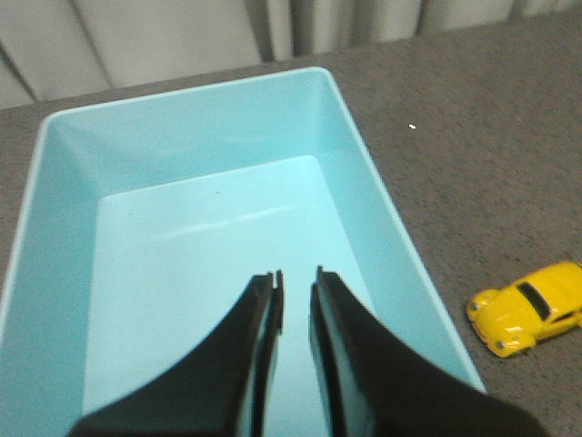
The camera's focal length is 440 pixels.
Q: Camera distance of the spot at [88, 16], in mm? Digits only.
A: 506
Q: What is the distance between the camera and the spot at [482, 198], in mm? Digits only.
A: 421
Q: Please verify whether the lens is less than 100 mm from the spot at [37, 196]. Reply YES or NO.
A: NO.
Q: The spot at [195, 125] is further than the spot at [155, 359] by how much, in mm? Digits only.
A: 72
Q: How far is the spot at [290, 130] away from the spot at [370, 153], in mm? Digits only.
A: 91
